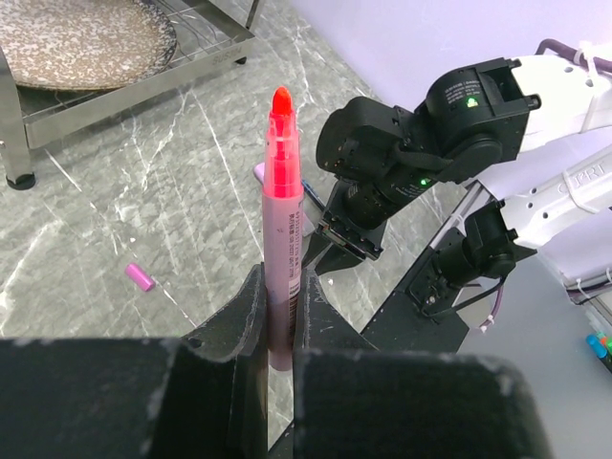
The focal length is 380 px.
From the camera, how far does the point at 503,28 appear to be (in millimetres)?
638

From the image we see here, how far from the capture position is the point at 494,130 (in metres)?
0.29

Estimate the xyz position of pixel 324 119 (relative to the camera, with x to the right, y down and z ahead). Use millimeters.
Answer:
(35, -198, 657)

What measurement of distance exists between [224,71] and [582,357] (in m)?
0.80

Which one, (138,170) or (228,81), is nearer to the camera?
(138,170)

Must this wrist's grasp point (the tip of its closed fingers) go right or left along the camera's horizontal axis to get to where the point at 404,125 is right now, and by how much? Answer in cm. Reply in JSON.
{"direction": "right", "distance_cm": 9.2}

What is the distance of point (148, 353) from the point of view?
0.03m

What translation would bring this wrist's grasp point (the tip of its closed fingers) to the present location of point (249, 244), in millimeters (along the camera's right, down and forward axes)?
(-63, -2, 314)

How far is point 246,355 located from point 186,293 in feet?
1.17

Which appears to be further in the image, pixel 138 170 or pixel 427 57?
pixel 427 57

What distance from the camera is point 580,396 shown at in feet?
2.02

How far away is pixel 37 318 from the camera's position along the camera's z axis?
0.33 metres

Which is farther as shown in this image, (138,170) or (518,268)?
(518,268)

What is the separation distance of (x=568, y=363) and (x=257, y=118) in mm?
668

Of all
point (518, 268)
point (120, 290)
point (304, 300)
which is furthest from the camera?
point (518, 268)

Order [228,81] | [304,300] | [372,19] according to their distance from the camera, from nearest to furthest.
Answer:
[304,300], [228,81], [372,19]

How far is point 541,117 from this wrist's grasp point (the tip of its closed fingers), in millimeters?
261

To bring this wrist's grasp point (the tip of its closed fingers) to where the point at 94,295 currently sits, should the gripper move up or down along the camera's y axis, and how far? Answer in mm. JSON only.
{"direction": "down", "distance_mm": 43}

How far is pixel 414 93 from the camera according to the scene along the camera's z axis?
784mm

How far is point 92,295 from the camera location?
35.6cm

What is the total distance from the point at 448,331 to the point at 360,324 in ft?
0.50

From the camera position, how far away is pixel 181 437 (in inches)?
1.42

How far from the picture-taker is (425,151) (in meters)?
0.32

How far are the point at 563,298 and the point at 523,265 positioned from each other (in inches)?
4.38

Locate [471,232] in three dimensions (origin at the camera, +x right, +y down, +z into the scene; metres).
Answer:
(0.231, 0.001, 0.515)

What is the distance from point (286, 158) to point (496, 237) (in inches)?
18.26

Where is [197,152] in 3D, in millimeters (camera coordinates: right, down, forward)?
(-142, -105, 495)
